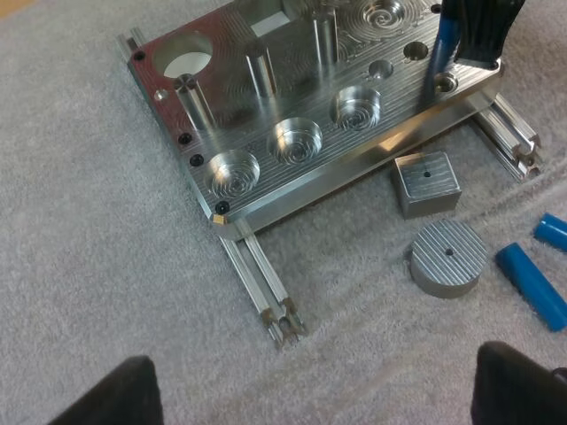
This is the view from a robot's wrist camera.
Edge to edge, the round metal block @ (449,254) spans 5 cm.
